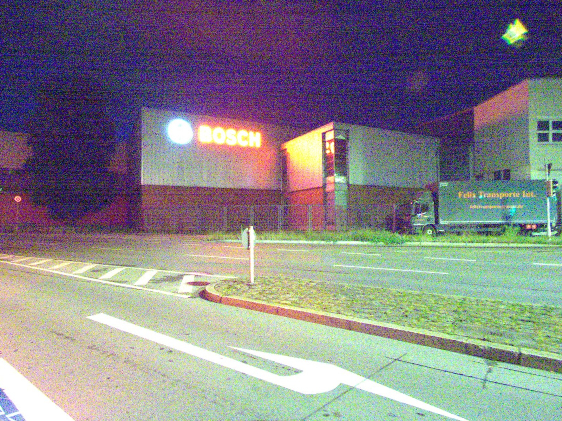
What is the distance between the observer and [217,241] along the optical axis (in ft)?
64.9

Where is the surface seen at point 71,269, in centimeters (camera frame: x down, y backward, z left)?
(162, -956, 588)

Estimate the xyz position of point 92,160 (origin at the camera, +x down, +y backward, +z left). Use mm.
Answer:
(-5156, -36390, 20121)

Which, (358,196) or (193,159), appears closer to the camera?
(358,196)

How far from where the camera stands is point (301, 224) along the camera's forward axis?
35.7 meters

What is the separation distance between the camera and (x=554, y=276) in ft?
28.1

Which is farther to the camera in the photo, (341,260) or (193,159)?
(193,159)

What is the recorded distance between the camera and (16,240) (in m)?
20.8

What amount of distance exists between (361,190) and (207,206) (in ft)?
50.1

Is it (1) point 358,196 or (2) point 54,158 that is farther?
(2) point 54,158

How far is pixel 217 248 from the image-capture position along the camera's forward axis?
53.6 feet

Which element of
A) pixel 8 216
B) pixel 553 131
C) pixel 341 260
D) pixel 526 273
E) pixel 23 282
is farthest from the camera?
pixel 8 216

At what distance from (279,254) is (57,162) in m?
32.5

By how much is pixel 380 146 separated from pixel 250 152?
44.3ft

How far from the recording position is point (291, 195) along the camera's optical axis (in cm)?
3766

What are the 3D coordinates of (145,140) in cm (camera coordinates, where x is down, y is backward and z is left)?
(-655, -3290, 1294)

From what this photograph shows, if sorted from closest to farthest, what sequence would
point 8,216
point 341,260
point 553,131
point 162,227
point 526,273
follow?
1. point 526,273
2. point 341,260
3. point 553,131
4. point 162,227
5. point 8,216

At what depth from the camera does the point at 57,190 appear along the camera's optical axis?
123 ft

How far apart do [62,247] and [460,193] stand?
24164mm

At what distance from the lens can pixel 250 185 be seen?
38067mm

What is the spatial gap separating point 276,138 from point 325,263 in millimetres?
30829

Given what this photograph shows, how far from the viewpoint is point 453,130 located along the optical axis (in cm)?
3700

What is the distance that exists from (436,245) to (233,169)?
23635 millimetres
